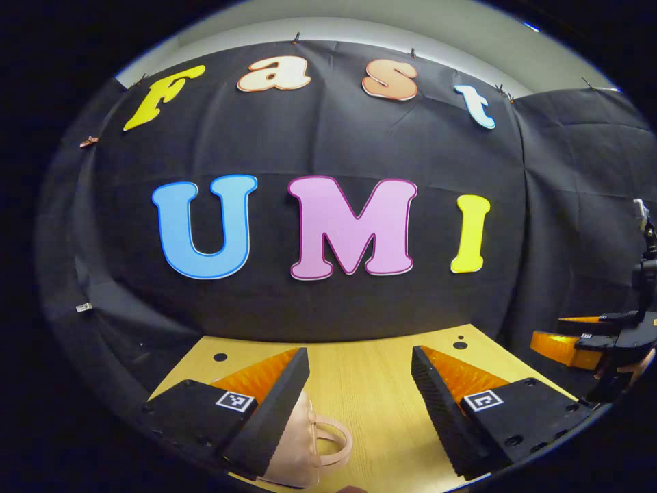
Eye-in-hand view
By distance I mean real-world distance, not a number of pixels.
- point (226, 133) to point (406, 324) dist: 34.5 in.
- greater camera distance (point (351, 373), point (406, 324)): Point (406, 324).
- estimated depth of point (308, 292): 24.2 in.
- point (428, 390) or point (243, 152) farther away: Point (243, 152).
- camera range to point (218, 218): 21.1 in.
